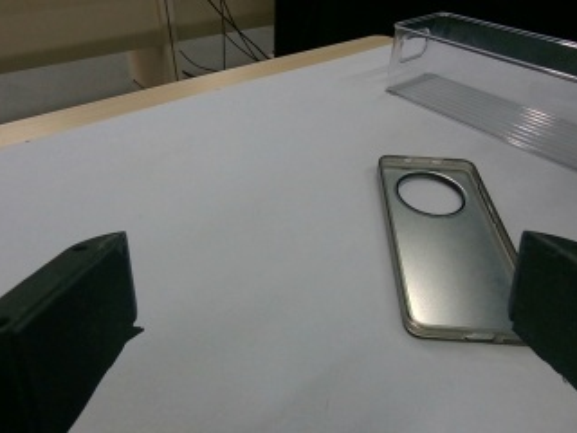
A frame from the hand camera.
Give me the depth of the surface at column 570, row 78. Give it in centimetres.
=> 32.2cm from the camera.
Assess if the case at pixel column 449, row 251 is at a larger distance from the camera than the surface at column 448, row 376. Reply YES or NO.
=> YES.
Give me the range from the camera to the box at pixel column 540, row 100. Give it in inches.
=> Roughly 14.6in.
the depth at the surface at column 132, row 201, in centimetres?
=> I'd estimate 29.2cm.
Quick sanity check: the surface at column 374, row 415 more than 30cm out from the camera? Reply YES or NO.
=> NO.
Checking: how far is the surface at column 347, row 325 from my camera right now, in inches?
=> 8.5in or so.
